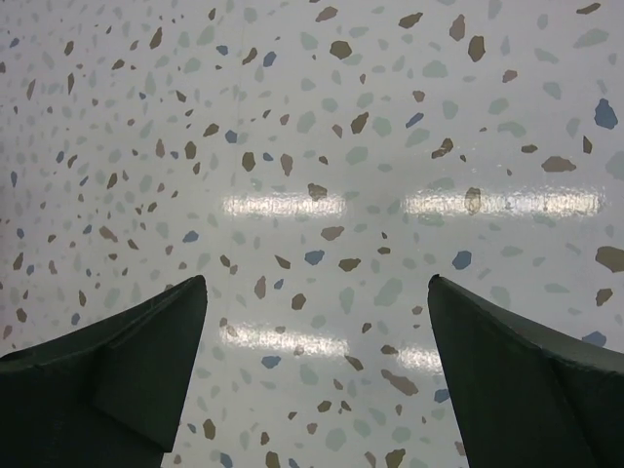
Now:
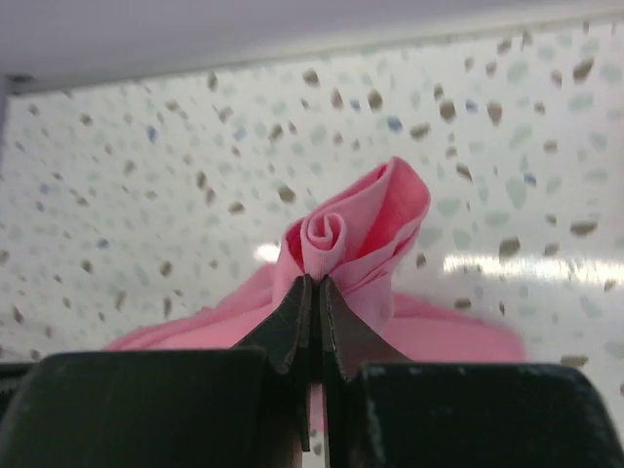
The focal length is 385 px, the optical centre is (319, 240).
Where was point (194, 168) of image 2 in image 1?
out of view
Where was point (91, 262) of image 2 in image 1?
[4, 62]
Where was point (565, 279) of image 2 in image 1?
out of view
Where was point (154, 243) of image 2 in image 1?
[58, 27]
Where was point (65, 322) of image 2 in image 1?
out of view
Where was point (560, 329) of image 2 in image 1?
out of view
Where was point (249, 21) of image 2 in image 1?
out of view
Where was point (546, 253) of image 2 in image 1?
out of view
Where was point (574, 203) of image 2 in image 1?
out of view
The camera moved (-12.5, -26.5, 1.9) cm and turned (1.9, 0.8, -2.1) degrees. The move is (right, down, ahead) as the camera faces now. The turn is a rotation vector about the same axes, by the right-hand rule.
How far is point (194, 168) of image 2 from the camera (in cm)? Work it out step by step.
Match in image 1: out of view, so can't triangulate
Depth ≈ 44.9 cm
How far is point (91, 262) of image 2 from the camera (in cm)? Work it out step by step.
Match in image 1: (4, 62)
Lens distortion: small
Without the rotation = (4, 62) rotated by (-1.9, -0.8, 2.1) degrees = (6, 64)
Parallax in y = 64 − 262 = -198 px
Pixels from centre = 64 − 240 = -176 px
Depth = (focal length × move down − pixels from centre × move ahead) ÷ parallax = (385 × (-26.5) − (-176) × 1.9) ÷ (-198) = (-10202.5 − (-334.4)) ÷ (-198) = -9868.1 ÷ (-198) = 49.8 cm
